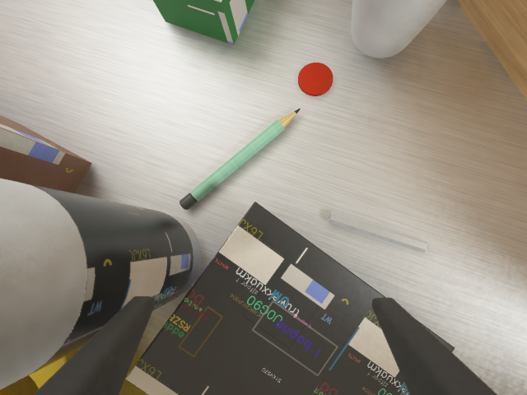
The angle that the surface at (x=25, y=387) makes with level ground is 90 degrees.
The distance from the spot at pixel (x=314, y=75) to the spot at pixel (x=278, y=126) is 4.2 cm.
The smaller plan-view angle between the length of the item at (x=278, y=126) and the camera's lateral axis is 40 degrees.
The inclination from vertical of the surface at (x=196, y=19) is 0 degrees.
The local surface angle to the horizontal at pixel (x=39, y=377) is 0 degrees.
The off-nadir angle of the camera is 9 degrees.
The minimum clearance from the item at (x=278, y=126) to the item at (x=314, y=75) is 1.2 cm.
